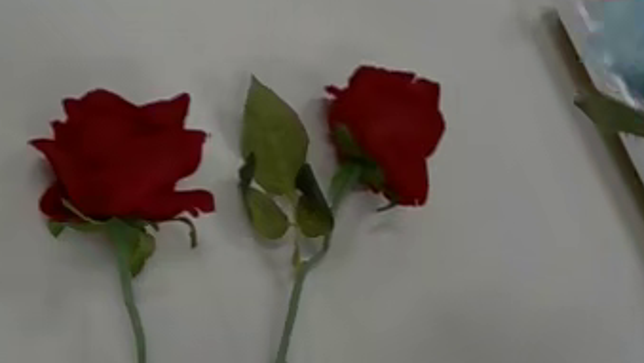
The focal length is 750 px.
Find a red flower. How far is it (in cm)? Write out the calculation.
Position in the image: (392, 122)
Opposite edges: (385, 69), (385, 194)
Size in the image = 194 - 69 = 125 px
True size ≈ 8.1 cm
Depth = focal length * true size / size in the image = 750 * 8.1 / 125 = 48.6 cm
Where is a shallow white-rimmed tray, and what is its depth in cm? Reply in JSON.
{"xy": [580, 0], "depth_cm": 67.5}
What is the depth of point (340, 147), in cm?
49.2
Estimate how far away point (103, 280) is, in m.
0.40
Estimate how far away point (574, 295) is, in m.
0.61
